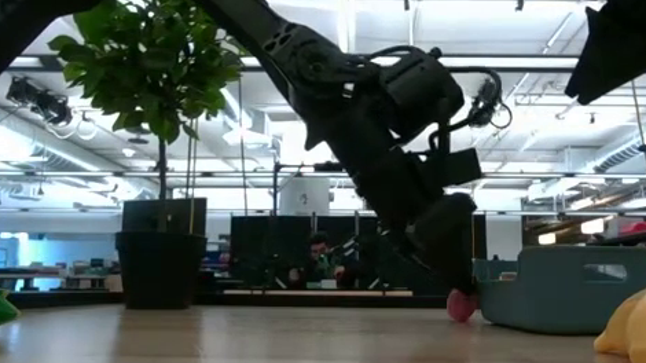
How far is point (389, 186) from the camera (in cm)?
41.1
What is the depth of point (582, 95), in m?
0.479
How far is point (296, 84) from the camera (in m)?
0.398
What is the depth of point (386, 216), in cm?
42.4
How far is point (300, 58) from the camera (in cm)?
39.4
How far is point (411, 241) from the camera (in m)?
0.353
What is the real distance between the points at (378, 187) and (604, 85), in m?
0.267
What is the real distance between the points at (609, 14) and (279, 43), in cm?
29.4
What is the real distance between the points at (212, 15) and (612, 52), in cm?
37.6
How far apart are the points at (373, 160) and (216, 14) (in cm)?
20.2
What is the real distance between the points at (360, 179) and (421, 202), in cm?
6.0
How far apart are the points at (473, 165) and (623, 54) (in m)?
0.164
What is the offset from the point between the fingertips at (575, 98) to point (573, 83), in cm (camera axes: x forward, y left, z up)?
-2.3, 1.2, 0.8
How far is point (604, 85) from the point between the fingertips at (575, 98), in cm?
3.2
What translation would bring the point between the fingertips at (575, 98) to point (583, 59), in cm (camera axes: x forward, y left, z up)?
-3.5, 0.9, 2.6
